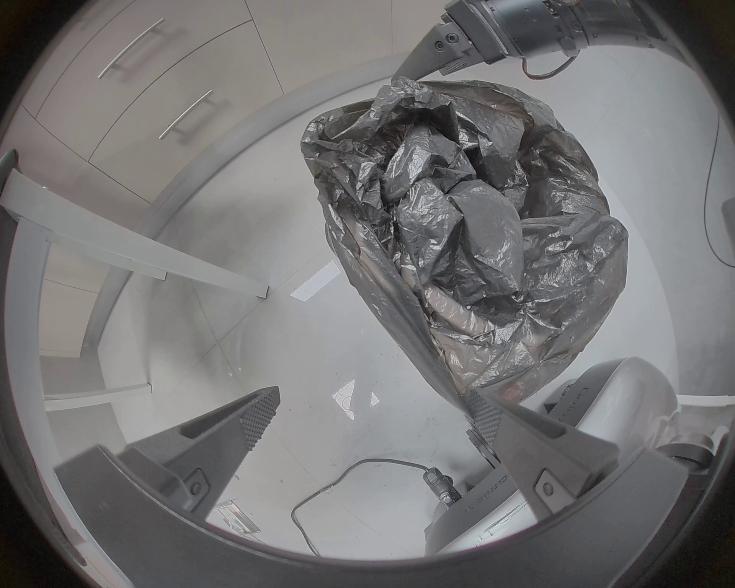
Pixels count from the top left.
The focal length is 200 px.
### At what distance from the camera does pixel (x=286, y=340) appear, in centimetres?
35.8 centimetres

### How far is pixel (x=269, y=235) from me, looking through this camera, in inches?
15.8 inches

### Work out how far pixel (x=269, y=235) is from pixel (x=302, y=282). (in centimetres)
14.1 centimetres

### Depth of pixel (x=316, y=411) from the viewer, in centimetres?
32.8 centimetres

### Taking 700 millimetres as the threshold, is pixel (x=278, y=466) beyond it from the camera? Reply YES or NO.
NO

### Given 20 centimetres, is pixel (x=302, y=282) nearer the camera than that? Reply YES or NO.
NO

